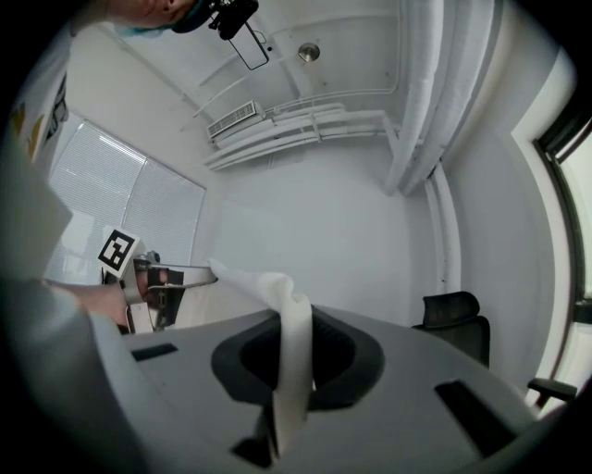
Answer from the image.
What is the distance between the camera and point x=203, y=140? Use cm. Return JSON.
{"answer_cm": 202.1}
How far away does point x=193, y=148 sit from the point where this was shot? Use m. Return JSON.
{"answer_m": 1.868}
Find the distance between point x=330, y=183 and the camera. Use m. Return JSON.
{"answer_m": 1.703}
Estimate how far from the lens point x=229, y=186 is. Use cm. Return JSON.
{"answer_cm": 238.4}
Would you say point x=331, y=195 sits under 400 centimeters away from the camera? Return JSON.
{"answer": true}
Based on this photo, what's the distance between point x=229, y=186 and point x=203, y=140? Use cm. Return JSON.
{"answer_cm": 105.8}
